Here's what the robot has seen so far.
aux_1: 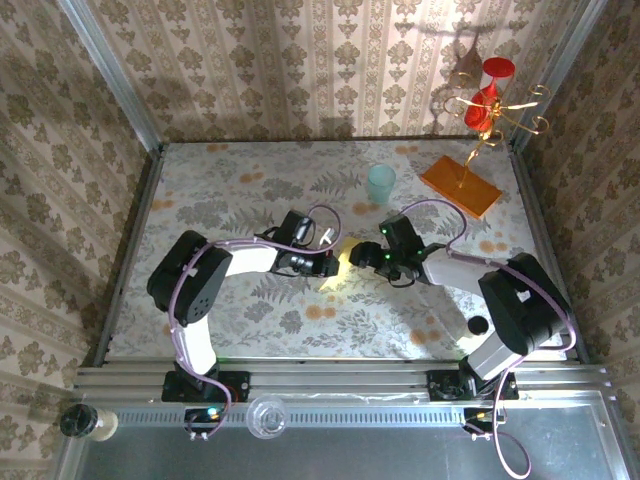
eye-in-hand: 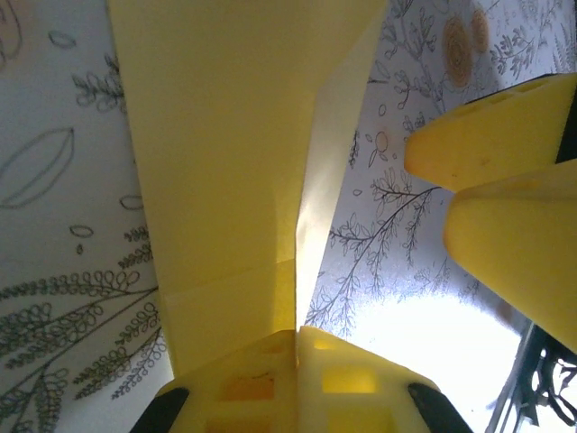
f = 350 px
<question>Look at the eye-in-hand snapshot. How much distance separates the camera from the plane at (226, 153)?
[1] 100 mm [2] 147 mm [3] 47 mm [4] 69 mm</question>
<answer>[1] 100 mm</answer>
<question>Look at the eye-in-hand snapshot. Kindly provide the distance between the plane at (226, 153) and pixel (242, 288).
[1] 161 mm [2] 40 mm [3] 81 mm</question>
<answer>[2] 40 mm</answer>
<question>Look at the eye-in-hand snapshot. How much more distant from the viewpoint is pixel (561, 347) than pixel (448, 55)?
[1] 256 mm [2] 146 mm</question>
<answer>[2] 146 mm</answer>
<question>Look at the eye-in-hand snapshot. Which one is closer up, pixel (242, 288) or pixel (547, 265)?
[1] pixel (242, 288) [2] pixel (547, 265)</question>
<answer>[2] pixel (547, 265)</answer>
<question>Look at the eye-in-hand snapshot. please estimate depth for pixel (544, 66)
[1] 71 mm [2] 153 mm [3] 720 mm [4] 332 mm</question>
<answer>[4] 332 mm</answer>
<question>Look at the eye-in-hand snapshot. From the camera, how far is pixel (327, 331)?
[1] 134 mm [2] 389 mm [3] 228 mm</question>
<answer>[1] 134 mm</answer>
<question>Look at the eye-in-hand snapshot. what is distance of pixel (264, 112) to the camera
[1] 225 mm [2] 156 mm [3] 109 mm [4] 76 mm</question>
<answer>[3] 109 mm</answer>
